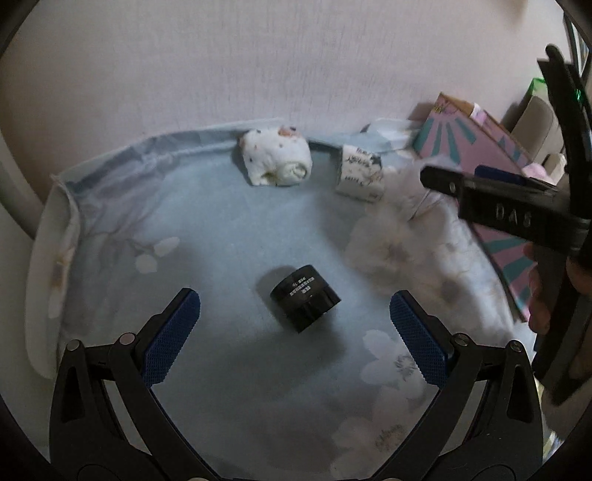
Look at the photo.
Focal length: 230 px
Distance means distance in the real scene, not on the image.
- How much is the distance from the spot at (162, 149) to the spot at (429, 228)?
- ~309 millimeters.
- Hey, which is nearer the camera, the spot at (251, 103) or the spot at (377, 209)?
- The spot at (251, 103).
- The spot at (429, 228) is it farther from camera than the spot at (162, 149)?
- Yep.
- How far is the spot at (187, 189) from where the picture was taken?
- ~209 millimeters.
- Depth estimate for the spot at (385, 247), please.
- ~207 millimeters.
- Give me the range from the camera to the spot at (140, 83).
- ~133 millimeters.
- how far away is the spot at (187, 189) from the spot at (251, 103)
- ~111 millimeters.
